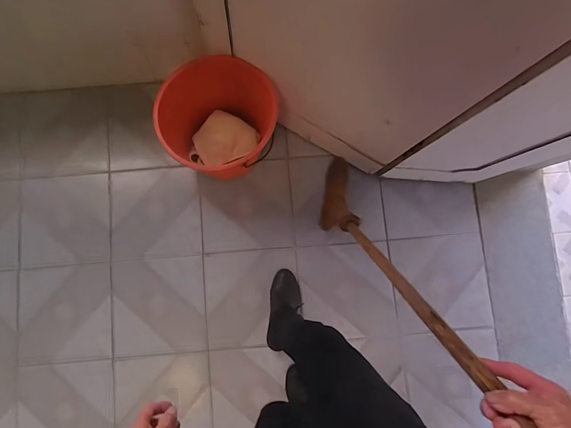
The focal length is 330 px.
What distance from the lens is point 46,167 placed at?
1.100 meters

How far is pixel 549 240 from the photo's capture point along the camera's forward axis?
1.245m

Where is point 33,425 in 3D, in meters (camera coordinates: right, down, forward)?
(-0.792, 0.667, 0.961)

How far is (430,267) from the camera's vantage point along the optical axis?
1.171 meters

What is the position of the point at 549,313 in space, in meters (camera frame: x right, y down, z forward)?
(0.883, 0.336, 1.199)

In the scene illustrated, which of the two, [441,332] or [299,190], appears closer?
[441,332]

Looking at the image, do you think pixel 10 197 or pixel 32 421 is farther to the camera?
pixel 10 197

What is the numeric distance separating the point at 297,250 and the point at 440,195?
53.6cm

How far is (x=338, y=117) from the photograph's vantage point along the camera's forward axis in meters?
0.998

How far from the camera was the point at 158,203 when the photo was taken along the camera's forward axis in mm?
1100

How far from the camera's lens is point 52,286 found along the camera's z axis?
1024 mm

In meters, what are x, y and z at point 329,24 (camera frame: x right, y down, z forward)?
(0.110, -0.491, 0.866)

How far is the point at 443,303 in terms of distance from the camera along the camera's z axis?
1.157 meters

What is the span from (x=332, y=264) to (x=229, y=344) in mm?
430

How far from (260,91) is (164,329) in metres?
0.815

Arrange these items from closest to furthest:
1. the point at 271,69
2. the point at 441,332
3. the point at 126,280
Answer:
the point at 441,332
the point at 271,69
the point at 126,280

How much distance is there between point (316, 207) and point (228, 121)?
41.1 cm

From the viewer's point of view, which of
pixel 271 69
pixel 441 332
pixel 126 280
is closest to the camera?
pixel 441 332

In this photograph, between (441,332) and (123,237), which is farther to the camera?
(123,237)

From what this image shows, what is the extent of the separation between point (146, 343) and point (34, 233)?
0.541m

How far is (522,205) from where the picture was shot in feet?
4.090

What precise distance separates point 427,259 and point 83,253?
117.1 centimetres

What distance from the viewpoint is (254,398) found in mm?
1050
